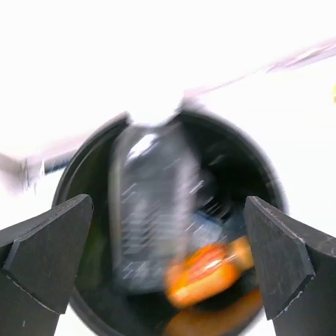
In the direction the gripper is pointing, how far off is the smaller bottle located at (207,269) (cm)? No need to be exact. ~4 cm.
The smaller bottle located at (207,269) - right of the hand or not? Yes.
